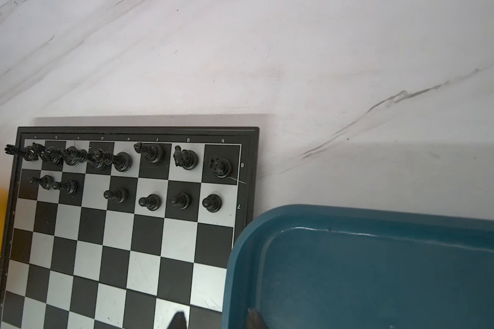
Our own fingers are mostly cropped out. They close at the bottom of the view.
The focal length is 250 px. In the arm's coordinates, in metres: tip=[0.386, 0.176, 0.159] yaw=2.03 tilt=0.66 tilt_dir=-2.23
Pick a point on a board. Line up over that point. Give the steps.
Board: pixel (104, 265)
Where the gripper would land: (260, 262)
Offset right in the picture ≈ -0.163 m
Offset up in the picture ≈ -0.010 m
Picture right, in the arm's axes = (cos(yaw), sin(yaw)) = (cos(2.03), sin(2.03)) = (-0.443, 0.896)
Picture up, in the arm's axes = (-sin(yaw), cos(yaw)) = (-0.896, -0.443)
Move = offset right × picture right + offset up × picture up = -0.163 × (-0.443, 0.896) + (-0.010) × (-0.896, -0.443) = (0.081, -0.142) m
Goal = tip + move = (0.386, 0.176) + (0.081, -0.142) = (0.467, 0.034) m
Length of the move = √(0.081² + (-0.142)²) = 0.163 m
Lined up before the move (within 0.02 m)? 0.163 ≥ 0.02, so no
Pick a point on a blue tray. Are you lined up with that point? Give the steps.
Blue tray: pixel (418, 313)
Where the gripper would land: (260, 262)
Offset right in the picture ≈ 0.119 m
Offset up in the picture ≈ -0.030 m
Picture right, in the arm's axes = (cos(yaw), sin(yaw)) = (cos(2.03), sin(2.03)) = (-0.443, 0.896)
Picture up, in the arm's axes = (-sin(yaw), cos(yaw)) = (-0.896, -0.443)
Move = offset right × picture right + offset up × picture up = 0.119 × (-0.443, 0.896) + (-0.030) × (-0.896, -0.443) = (-0.026, 0.120) m
Goal = tip + move = (0.386, 0.176) + (-0.026, 0.120) = (0.360, 0.296) m
Length of the move = √((-0.026)² + 0.120²) = 0.123 m
Lined up (within 0.02 m)? 0.123 ≥ 0.02, so no
